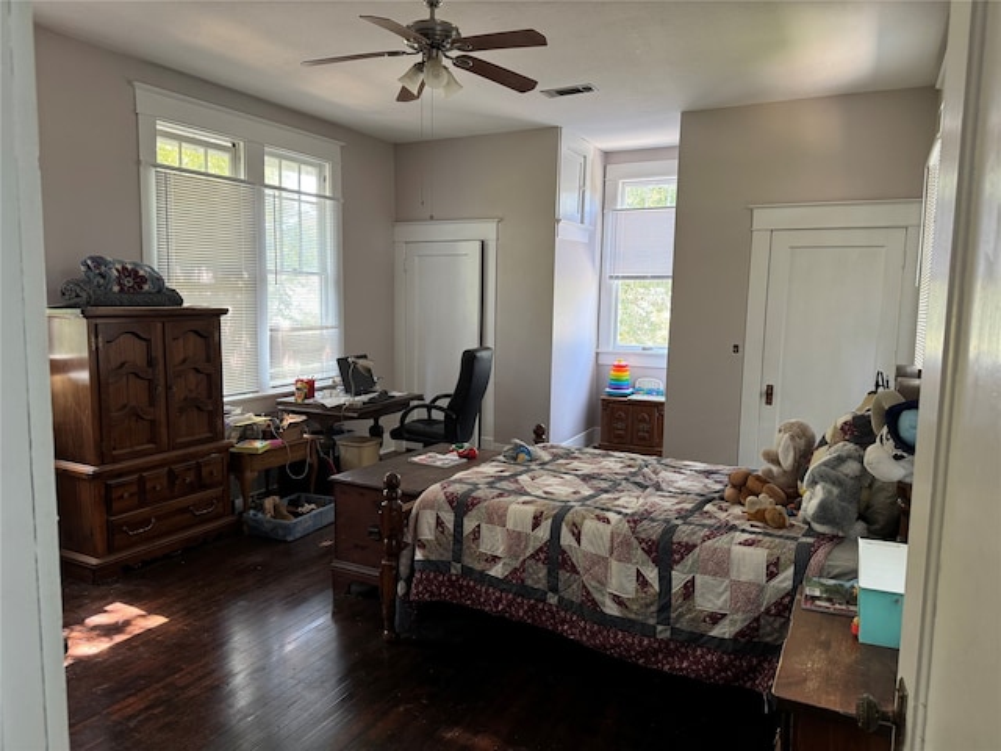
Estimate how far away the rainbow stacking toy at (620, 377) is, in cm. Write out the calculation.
Edges: (619, 359), (619, 396)
True size: about 36.5 cm
Size in the image = 396 - 359 = 37 px
Focal length: about 670 px
Depth = focal length * true size / size in the image = 670 * 36.5 / 37 = 660.9 cm
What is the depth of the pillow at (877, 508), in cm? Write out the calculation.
Edges: (879, 480), (879, 538)
True size: about 20.1 cm
Size in the image = 538 - 480 = 58 px
Depth = focal length * true size / size in the image = 670 * 20.1 / 58 = 232.2 cm
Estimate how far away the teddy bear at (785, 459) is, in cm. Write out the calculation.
Edges: (800, 420), (776, 486)
True size: about 30.5 cm
Size in the image = sqrt((800 - 776)^2 + (486 - 420)^2) = 70 px
Depth = focal length * true size / size in the image = 670 * 30.5 / 70 = 291.9 cm
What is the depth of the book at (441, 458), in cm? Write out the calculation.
Edges: (409, 459), (466, 460)
True size: about 30.9 cm
Size in the image = sqrt((466 - 409)^2 + (460 - 459)^2) = 57 px
Depth = focal length * true size / size in the image = 670 * 30.9 / 57 = 363.2 cm
